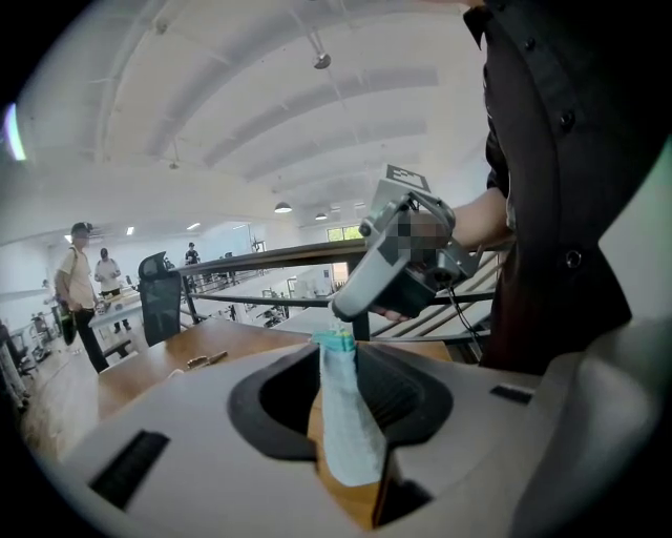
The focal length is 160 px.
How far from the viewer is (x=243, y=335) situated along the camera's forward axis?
0.503m

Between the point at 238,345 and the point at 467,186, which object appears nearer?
the point at 238,345

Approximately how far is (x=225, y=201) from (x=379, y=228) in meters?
5.185

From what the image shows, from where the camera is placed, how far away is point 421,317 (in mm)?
1904

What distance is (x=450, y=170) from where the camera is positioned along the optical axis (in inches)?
129.26

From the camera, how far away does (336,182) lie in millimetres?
4787

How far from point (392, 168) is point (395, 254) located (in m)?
0.124

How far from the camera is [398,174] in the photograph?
0.159 metres

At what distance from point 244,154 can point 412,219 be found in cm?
480.0

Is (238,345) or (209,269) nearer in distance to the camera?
(238,345)

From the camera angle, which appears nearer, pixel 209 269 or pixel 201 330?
pixel 201 330

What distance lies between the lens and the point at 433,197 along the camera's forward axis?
0.453ft

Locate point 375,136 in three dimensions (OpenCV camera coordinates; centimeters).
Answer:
(91.9, -314.0, 309.9)

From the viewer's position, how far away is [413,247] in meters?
0.125

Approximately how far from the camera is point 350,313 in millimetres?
109

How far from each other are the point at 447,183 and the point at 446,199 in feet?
1.424

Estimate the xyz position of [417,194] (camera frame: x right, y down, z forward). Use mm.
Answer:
(78, -70, 137)
